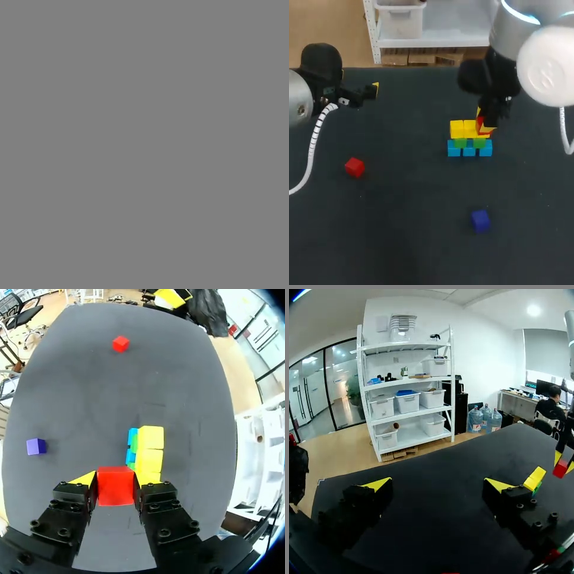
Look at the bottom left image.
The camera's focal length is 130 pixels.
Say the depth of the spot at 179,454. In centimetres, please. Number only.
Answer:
26.8
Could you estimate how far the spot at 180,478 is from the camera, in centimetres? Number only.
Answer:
26.1
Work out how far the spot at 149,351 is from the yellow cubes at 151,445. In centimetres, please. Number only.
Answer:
27.2
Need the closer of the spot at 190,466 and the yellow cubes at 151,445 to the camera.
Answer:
yellow cubes at 151,445
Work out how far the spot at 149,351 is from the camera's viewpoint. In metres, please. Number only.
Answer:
0.297
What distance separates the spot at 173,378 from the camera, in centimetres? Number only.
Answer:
29.8
